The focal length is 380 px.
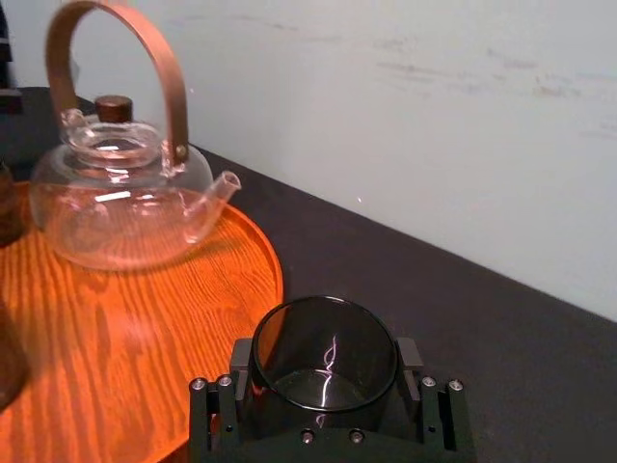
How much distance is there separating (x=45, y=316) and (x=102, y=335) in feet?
0.145

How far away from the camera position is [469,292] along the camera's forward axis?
0.333 meters

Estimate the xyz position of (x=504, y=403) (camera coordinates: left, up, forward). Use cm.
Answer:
(-12.3, -10.5, 23.9)

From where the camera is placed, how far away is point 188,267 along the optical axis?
313 millimetres

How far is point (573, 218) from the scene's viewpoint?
0.324 metres

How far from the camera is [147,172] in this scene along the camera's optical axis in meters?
0.280

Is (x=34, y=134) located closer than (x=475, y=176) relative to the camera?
No

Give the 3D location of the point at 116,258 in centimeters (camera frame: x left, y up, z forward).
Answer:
(14.6, -1.6, 28.4)

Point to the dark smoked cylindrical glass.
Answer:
[323, 352]

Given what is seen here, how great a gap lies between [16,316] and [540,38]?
0.431 m

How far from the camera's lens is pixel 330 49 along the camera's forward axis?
39.5 cm

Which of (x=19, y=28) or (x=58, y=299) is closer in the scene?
(x=58, y=299)

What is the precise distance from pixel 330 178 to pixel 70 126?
0.265 metres

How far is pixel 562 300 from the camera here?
0.338 m

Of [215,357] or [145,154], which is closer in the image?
[215,357]

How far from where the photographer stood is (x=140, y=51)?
0.570 metres

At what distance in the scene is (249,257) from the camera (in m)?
0.334

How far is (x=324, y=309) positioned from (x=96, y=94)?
69.0 centimetres
